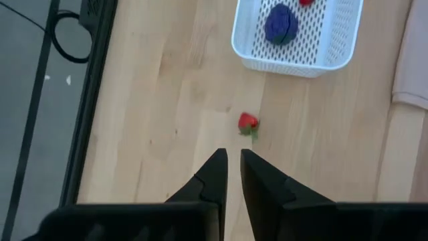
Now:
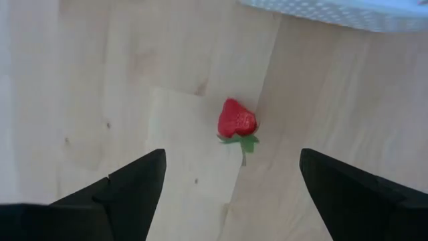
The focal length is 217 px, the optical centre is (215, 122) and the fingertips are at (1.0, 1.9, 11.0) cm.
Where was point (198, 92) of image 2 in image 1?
[226, 110]
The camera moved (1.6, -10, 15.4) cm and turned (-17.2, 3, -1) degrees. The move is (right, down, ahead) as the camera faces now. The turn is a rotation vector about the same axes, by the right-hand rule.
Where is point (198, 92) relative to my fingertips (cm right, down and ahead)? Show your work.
In image 1: (226, 110)
Lens distortion: small
Corrected for the turn = (226, 110) rotated by (17.2, -3, 1) degrees = (216, 42)
Disparity in y = 42 - 92 = -50 px
Pixels from centre = 42 - 122 = -80 px
Depth = (focal length × move down - pixels from centre × move ahead) / disparity = (217 × (-10) - (-80) × 15.4) / (-50) = (-2170 - (-1232)) / (-50) = -938 / (-50) = 18.8 cm
Right of the camera = (x - centre x) × depth / focal length = (198 - 215) × 18.8 / 217 = -1.5 cm
Down from the camera = (y - centre y) × depth / focal length = (92 - 122) × 18.8 / 217 = -2.6 cm
From the fingertips = (right, down, depth) - fingertips = (-1.5, -2.6, 18.8) - (1.0, 1.9, 11.0) = (-2.5, -4.5, 7.8) cm
Between the fingers? no
